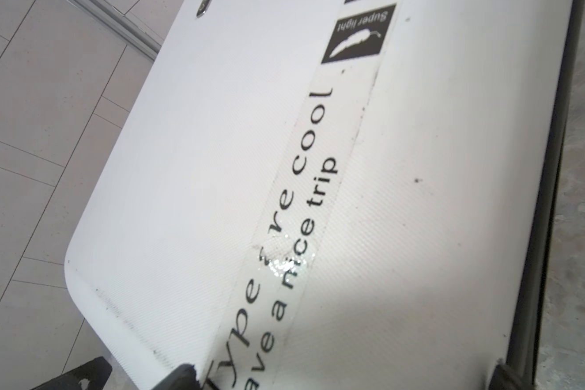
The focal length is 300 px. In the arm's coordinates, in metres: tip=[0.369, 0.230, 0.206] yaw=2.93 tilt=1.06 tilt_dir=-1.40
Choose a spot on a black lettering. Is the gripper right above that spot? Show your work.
Black lettering: at (305, 229)
Where the gripper would land: (332, 383)
Error right in the picture ~ 0.006 m (measured in the arm's xy plane; from this camera angle, the point appears left of the landing spot)
Error up in the picture ~ 0.039 m
Picture right, in the arm's axes = (cos(yaw), sin(yaw)) = (cos(2.93), sin(2.93)) = (-0.978, 0.210)
Picture up, in the arm's axes = (-sin(yaw), cos(yaw)) = (-0.210, -0.978)
Move = error right * picture right + error up * picture up = 0.006 * (-0.978, 0.210) + 0.039 * (-0.210, -0.978) = (-0.014, -0.037) m
New position = tip + move = (0.369, 0.230) + (-0.014, -0.037) = (0.355, 0.193) m
Length of the move = sqrt((-0.014)**2 + (-0.037)**2) = 0.040 m
Lined up (within 0.02 m)? 0.040 >= 0.02, so no
